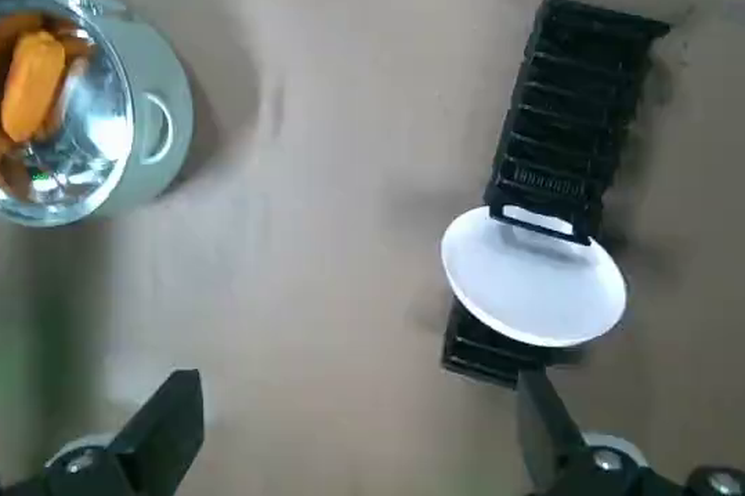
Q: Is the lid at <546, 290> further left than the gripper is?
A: No
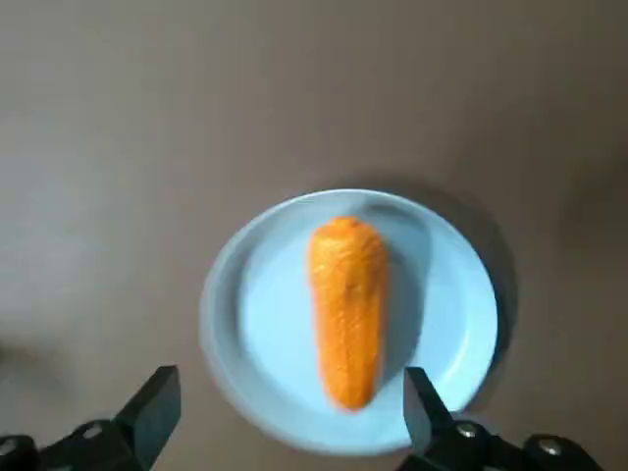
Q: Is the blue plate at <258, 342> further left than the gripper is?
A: Yes
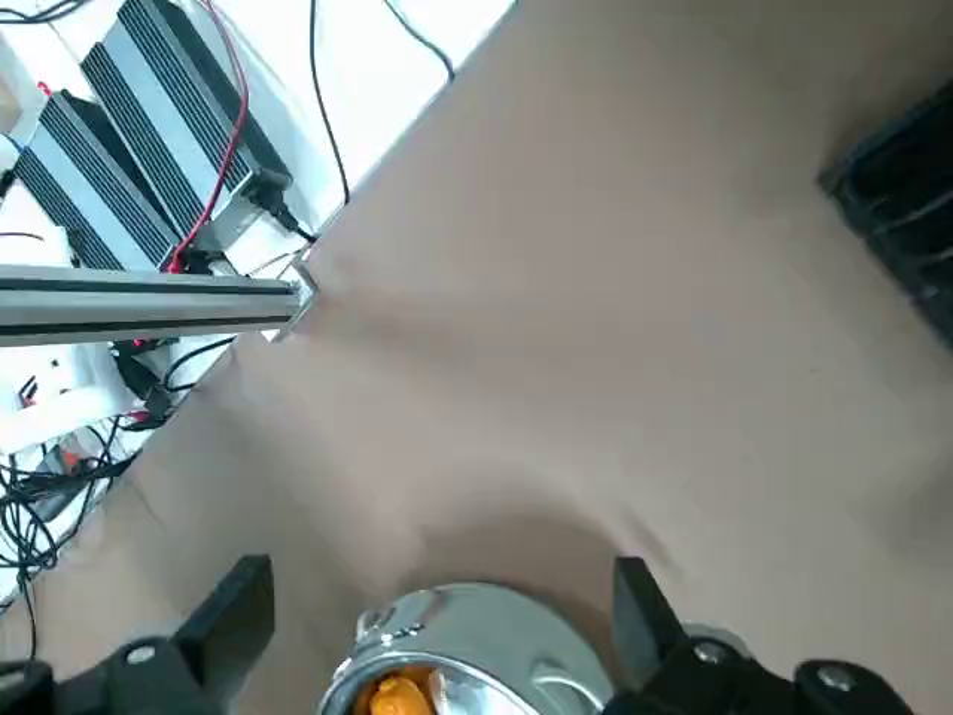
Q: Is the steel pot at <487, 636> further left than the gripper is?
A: No
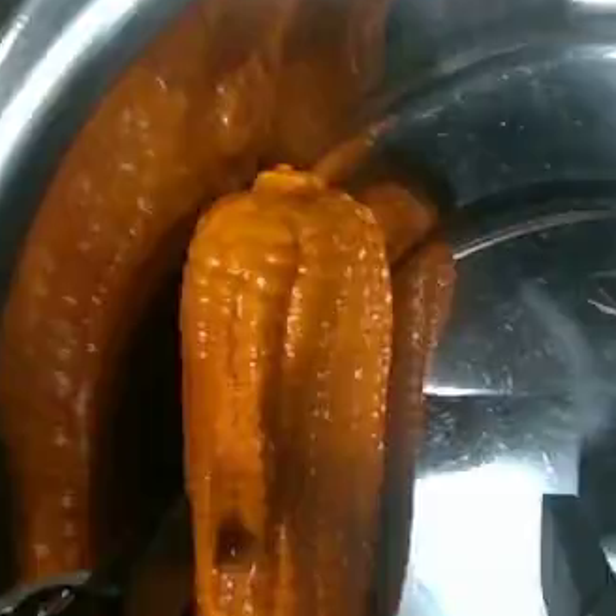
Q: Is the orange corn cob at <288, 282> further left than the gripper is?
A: Yes
